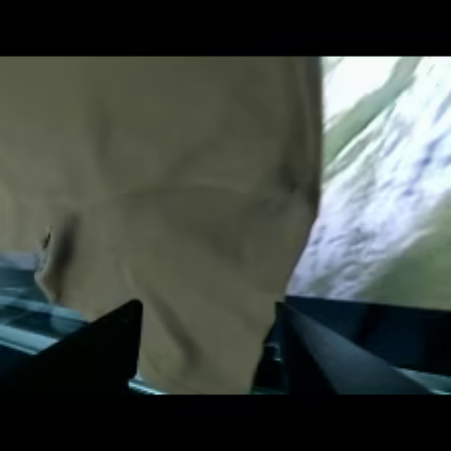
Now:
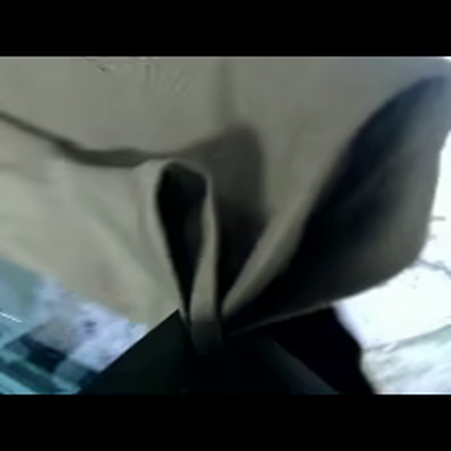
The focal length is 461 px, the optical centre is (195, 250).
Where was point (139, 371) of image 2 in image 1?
on the gripper
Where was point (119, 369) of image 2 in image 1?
on the gripper
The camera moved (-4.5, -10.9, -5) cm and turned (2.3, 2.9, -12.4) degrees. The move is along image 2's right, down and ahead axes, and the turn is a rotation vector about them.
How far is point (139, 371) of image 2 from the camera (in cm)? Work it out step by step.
Match in image 1: it moves with the camera, so can't triangulate
Estimated depth ≈ 12.9 cm
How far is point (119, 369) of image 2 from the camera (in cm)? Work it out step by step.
Match in image 1: it moves with the camera, so can't triangulate
Estimated depth ≈ 13.0 cm
